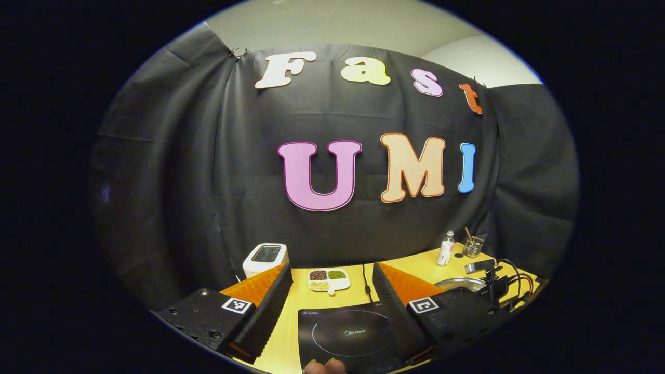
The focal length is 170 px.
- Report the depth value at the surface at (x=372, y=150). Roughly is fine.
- Estimated at 0.61 m.
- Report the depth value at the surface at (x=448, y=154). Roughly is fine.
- Estimated at 0.61 m.
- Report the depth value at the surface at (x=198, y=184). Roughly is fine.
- Estimated at 0.55 m.
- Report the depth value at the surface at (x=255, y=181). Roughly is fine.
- Estimated at 0.64 m.
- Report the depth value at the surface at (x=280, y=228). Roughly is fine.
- Estimated at 0.67 m.
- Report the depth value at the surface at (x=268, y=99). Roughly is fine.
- Estimated at 0.59 m.
